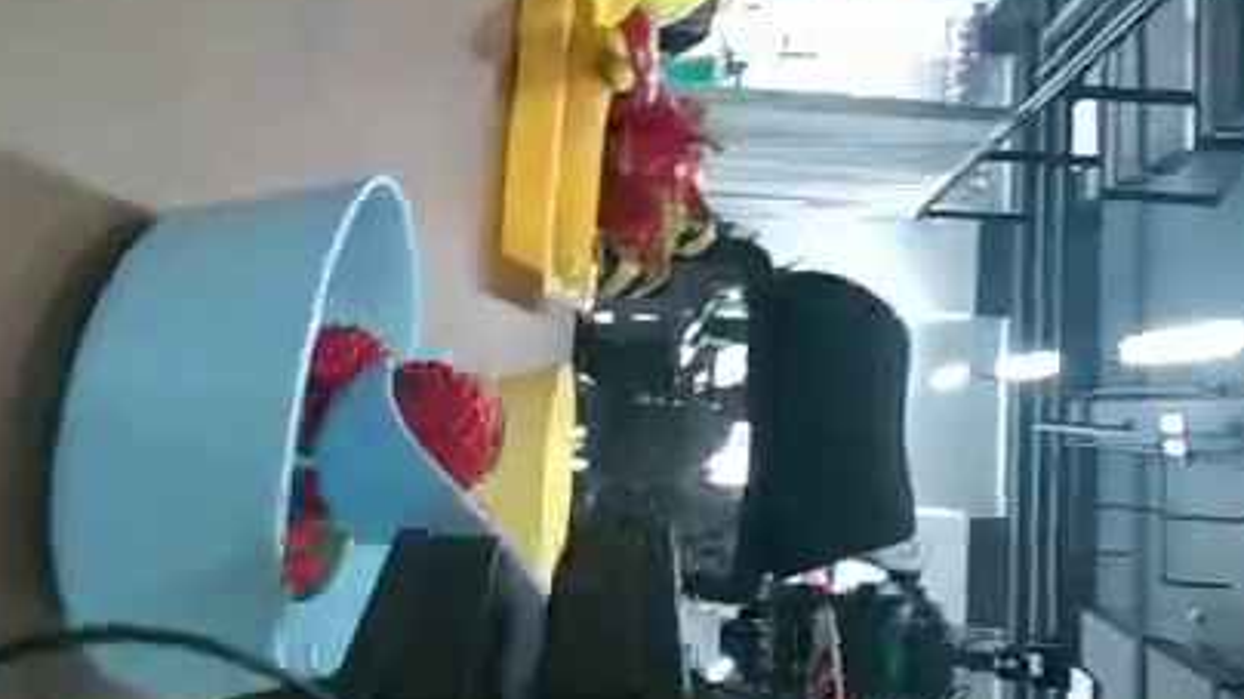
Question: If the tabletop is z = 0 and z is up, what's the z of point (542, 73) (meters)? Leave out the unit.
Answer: 0.018

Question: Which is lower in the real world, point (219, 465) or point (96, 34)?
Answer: point (96, 34)

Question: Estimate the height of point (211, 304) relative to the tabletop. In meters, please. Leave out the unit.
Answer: 0.035

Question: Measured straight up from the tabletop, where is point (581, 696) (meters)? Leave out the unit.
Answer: 0.113

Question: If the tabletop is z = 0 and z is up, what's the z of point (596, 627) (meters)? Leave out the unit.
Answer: 0.113

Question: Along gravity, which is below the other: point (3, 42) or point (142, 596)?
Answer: point (3, 42)

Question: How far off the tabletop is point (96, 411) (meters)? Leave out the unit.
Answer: 0.018

